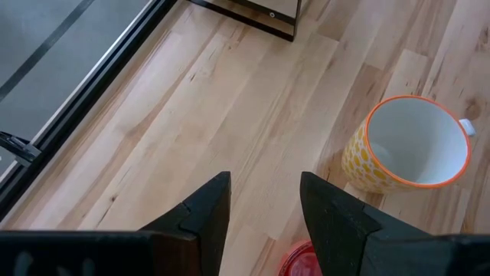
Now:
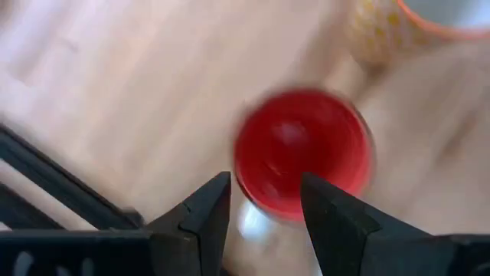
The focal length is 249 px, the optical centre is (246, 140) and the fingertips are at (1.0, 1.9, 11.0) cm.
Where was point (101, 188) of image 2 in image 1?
out of view
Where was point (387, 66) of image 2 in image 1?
[381, 194]
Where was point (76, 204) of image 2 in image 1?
out of view
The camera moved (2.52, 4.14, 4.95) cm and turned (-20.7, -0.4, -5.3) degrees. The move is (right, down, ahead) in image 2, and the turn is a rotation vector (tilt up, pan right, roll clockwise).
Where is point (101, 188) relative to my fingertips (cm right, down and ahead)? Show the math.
In image 1: out of view, so can't triangulate
Estimated depth ≈ 27.0 cm
Right of the camera ≈ -15.9 cm
Down from the camera ≈ 5.2 cm
Offset = (right, down, depth) - fingertips = (-15.9, 5.2, 27.0) - (1.0, 1.9, 11.0) = (-16.9, 3.3, 16.0) cm
Would the fingertips close on that exact spot? no
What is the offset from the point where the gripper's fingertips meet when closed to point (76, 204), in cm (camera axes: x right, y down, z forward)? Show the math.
In image 1: out of view, so can't triangulate
Estimated depth ≈ 26.4 cm
Right of the camera ≈ -18.3 cm
Down from the camera ≈ 6.9 cm
Offset = (right, down, depth) - fingertips = (-18.3, 6.9, 26.4) - (1.0, 1.9, 11.0) = (-19.3, 5.0, 15.4) cm
Would the fingertips close on that exact spot? no
